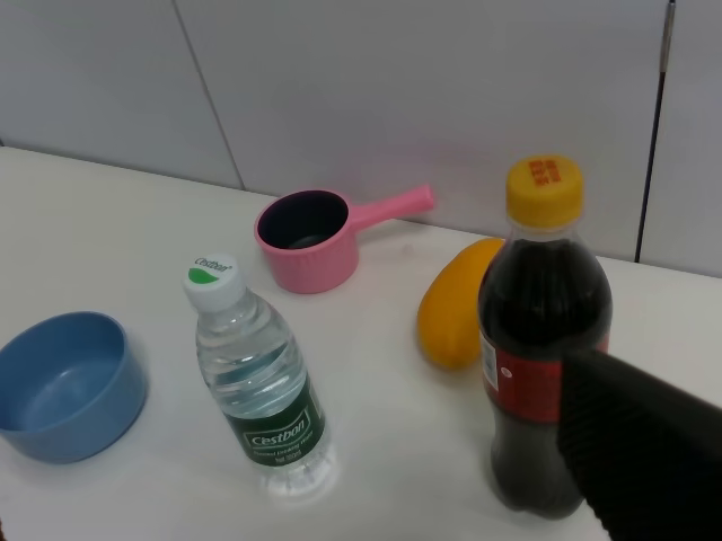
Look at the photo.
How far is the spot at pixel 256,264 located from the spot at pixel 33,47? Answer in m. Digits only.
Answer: 0.333
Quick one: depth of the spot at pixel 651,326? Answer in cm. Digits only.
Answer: 50.0
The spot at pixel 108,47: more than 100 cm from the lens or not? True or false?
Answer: false
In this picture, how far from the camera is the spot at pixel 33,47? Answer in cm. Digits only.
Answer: 70.0
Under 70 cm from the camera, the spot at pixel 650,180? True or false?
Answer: true
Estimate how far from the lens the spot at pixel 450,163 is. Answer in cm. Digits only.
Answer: 54.8
